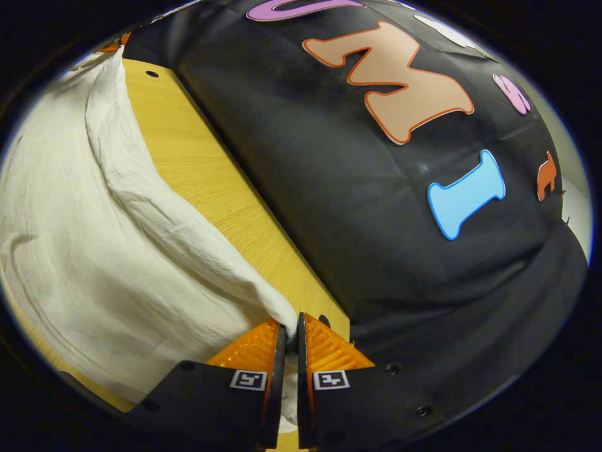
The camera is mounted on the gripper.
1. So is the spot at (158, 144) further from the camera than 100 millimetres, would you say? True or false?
true
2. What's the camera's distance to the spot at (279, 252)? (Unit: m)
0.428 metres
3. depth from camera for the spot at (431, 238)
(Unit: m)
0.439 metres
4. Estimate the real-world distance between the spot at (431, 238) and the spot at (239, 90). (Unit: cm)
64.8 centimetres
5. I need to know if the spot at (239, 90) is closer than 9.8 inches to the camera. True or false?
false
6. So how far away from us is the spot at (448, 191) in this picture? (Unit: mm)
396 millimetres
